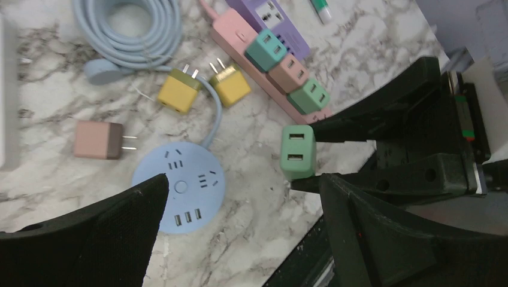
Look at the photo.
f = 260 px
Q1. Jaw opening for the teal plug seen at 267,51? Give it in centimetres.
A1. 4.7 centimetres

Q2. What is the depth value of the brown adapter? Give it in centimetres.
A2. 27.8 centimetres

